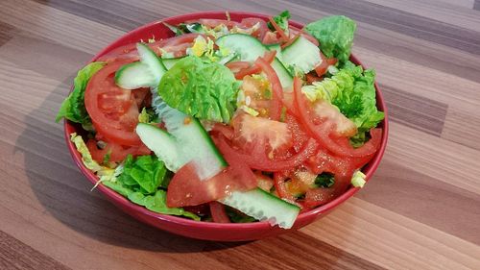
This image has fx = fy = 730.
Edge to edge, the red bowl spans 196 mm.
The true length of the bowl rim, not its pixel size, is 236 mm.
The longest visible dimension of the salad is 246 mm.
